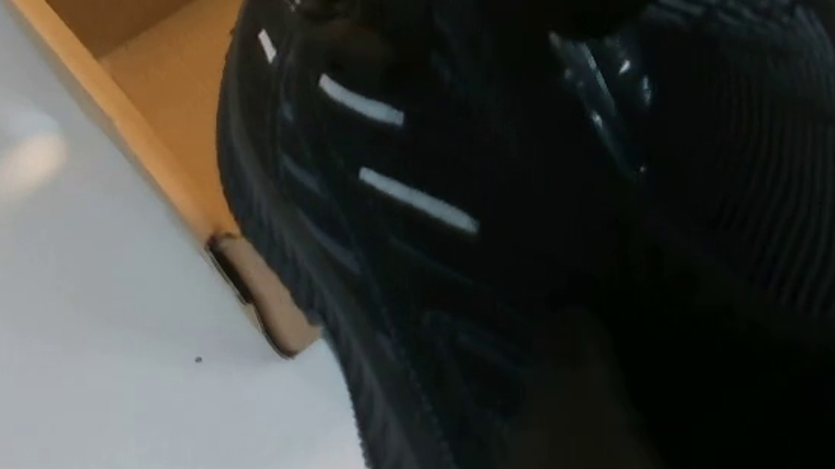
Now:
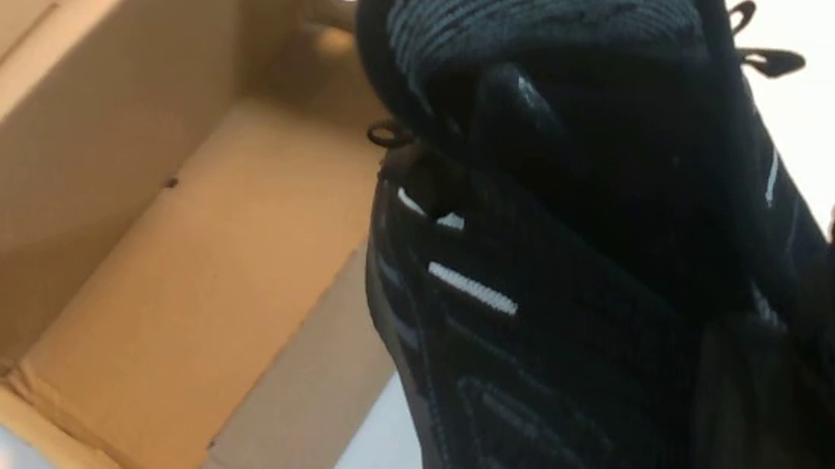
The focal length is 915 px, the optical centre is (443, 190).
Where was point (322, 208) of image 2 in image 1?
hidden
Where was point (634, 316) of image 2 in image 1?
moved
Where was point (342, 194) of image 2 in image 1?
hidden
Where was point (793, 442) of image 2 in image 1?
on the gripper
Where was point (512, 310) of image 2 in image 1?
moved
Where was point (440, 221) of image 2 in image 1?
moved
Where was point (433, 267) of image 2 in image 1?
moved
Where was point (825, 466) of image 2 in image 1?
on the gripper
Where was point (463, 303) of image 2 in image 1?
moved
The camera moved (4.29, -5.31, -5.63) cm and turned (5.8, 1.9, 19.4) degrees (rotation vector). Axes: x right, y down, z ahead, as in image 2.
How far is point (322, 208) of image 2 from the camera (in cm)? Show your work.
Match in image 1: hidden, so can't triangulate
Estimated depth ≈ 55.9 cm
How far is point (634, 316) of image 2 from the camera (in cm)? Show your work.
Match in image 1: it moved, so can't triangulate
Estimated depth ≈ 13.9 cm
